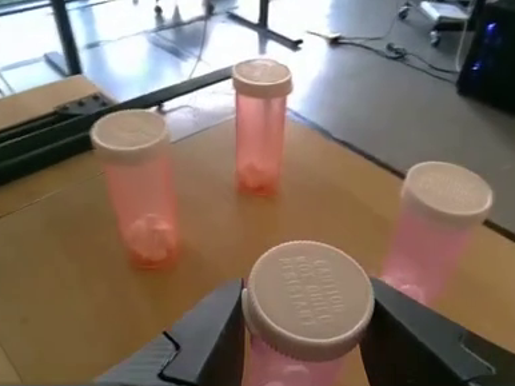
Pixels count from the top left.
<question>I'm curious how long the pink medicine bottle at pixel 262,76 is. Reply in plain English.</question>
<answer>6.5 cm end to end.</answer>
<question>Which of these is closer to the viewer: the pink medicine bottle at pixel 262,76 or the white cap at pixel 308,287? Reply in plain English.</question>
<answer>The white cap is closest.</answer>
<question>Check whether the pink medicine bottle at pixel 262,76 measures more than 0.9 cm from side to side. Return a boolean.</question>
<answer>true</answer>
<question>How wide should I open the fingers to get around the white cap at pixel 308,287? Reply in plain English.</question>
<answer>Around 2.5 cm across.</answer>
